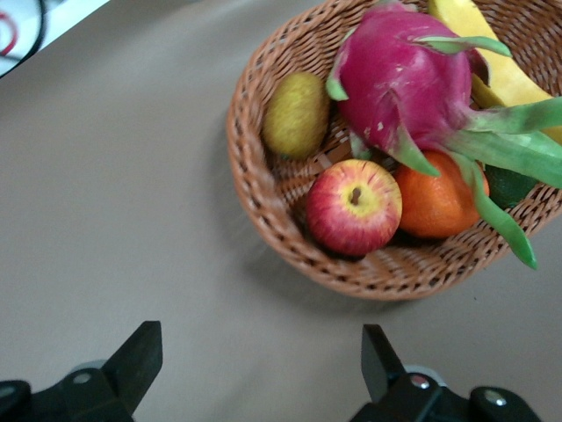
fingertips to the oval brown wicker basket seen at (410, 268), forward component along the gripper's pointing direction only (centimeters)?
9.9 centimeters
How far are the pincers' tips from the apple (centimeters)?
12.3 centimeters
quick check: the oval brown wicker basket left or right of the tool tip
Right
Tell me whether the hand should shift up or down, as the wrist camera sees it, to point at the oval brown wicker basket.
Up
